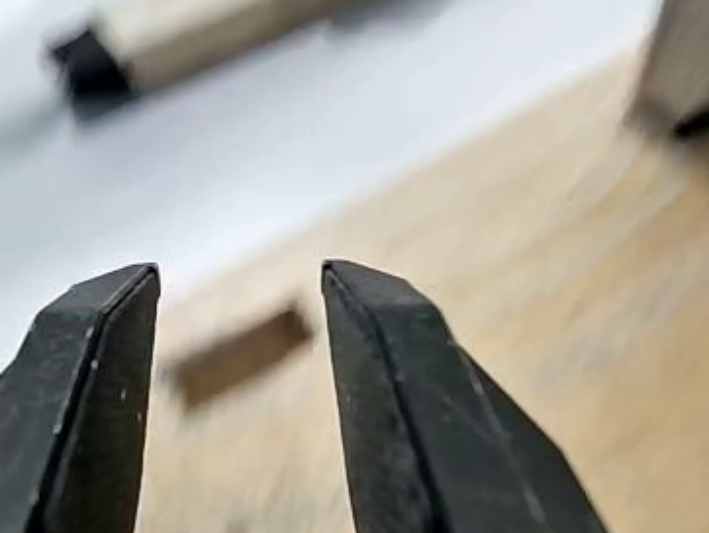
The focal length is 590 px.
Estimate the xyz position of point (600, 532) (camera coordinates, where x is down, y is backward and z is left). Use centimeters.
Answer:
(2.5, -6.2, -2.3)

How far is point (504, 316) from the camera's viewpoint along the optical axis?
0.155 metres

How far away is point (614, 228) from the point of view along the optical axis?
169 mm

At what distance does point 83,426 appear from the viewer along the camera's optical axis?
59 millimetres

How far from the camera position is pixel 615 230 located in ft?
0.552

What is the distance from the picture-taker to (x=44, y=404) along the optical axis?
0.059 metres

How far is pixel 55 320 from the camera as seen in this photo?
0.226ft

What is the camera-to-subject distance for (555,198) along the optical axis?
0.576ft

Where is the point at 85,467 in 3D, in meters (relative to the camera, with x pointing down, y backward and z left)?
(0.021, -0.059, 0.028)

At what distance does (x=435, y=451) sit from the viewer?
61 mm

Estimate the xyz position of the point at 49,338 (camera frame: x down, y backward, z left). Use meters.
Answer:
(0.009, -0.066, 0.036)

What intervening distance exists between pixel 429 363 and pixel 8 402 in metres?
0.046

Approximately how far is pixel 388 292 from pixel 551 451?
0.087 feet

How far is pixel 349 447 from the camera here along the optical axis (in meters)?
0.084
